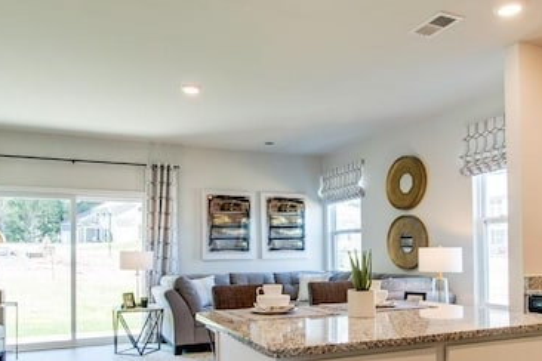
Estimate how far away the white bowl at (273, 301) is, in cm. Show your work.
Edges: (255, 301), (290, 301)
Actual span ~ 16.9 cm
Apparent span = 290 - 255 = 35 px
Focal length ~ 510 px
Distance = focal length * actual span / apparent span = 510 * 16.9 / 35 = 246.3 cm
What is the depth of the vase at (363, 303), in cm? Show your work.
Edges: (361, 290), (361, 317)
Actual span ~ 12.0 cm
Apparent span = 317 - 290 = 27 px
Distance = focal length * actual span / apparent span = 510 * 12.0 / 27 = 226.7 cm
